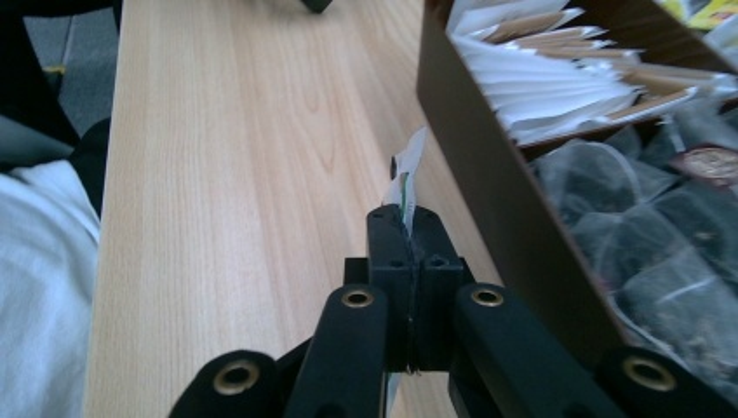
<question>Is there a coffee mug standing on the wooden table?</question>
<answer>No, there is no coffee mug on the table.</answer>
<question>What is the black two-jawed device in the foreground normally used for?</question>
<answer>It is a gripper, used for grasping and holding objects.</answer>
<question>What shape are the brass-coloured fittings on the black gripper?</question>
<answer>Round, like rings</answer>
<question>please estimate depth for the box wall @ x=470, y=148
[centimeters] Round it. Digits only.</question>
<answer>18</answer>
